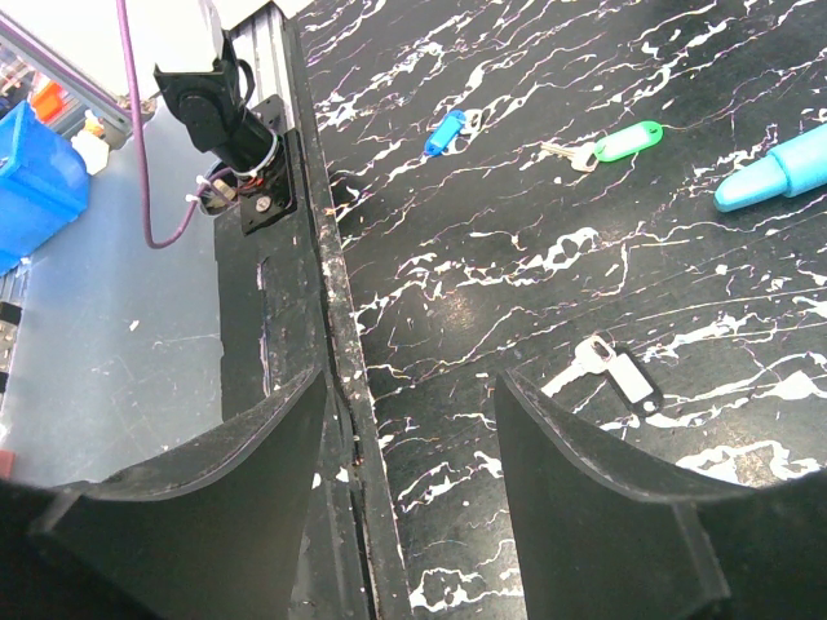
Measured at the fingertips, my distance to the green key located at <624, 142> is 312 millimeters.
To be in line with the bare silver key located at <582, 155>, the fingertips should slide 131 millimeters to the right.
